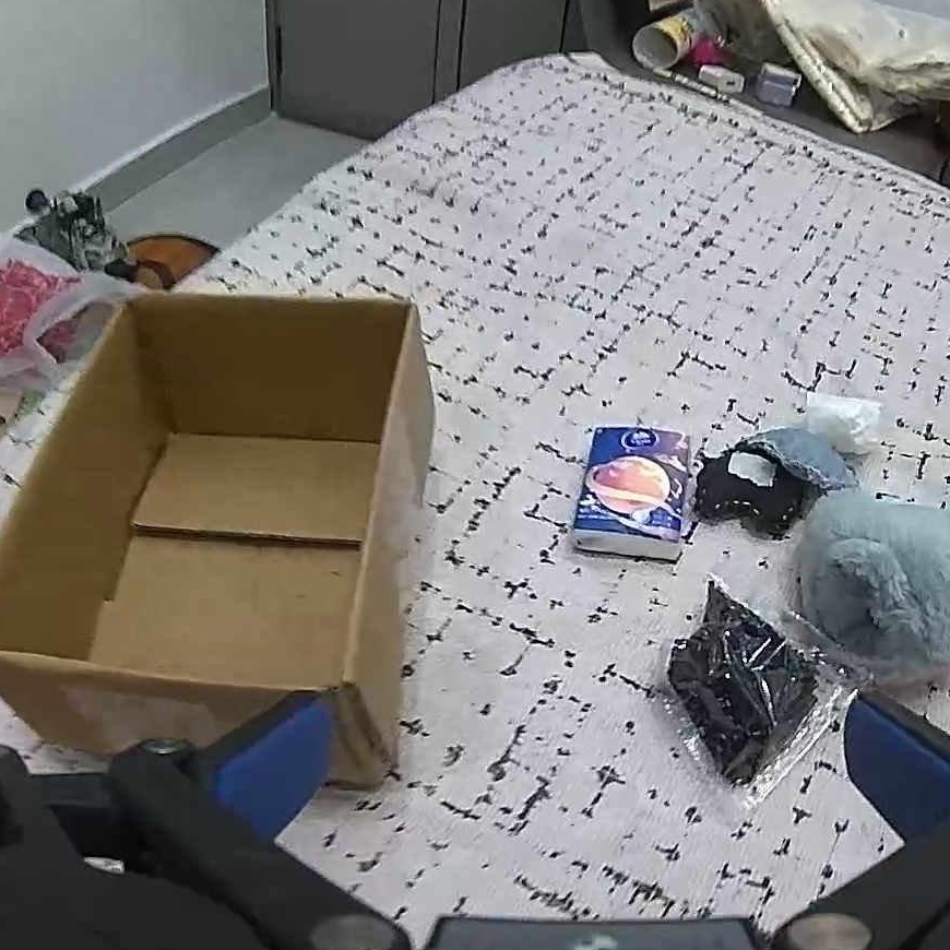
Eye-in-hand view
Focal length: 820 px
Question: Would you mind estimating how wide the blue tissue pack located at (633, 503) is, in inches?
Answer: 2.1 in

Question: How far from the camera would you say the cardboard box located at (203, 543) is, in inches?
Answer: 14.8 in

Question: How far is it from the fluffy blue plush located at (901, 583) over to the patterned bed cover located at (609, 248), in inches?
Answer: 13.4 in

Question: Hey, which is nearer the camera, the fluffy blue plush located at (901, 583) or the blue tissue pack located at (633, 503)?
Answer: The fluffy blue plush

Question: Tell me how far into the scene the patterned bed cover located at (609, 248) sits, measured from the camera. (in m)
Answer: 0.555 m

